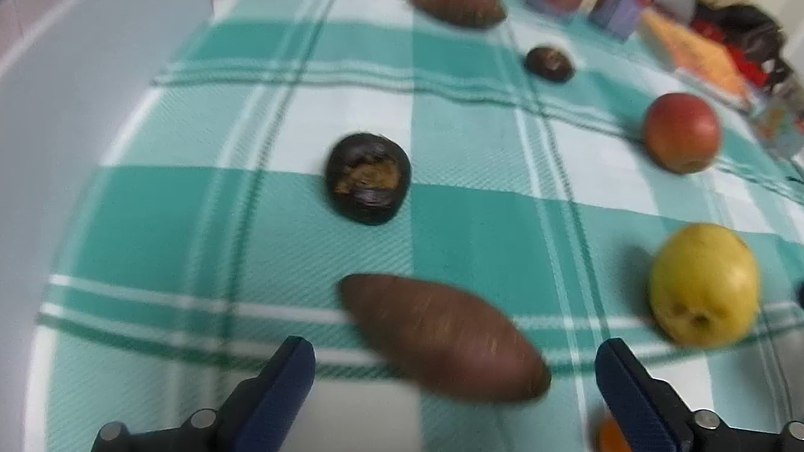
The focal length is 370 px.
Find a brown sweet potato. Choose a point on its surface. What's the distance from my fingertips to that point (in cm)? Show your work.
Where the fingertips would meet: pixel (452, 335), depth ≈ 13.1 cm
Brown sweet potato: pixel (446, 340), depth ≈ 11.6 cm
Ahead = object depth - fingertip depth = 11.6 - 13.1 = -1.5 cm
Right of the fingertips ≈ -0.2 cm
Down from the fingertips ≈ -0.2 cm
Total distance = sqrt(ahead^2 + right^2 + down^2) = sqrt((-1.5)^2 + (-0.2)^2 + (-0.2)^2) = 1.5 cm
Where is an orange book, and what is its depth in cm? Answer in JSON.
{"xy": [699, 56], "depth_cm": 43.5}
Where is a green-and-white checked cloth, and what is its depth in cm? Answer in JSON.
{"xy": [176, 225], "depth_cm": 14.3}
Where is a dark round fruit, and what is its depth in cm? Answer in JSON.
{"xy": [369, 185], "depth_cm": 15.9}
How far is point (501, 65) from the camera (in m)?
0.278
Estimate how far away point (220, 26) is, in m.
0.235
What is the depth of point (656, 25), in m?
0.432
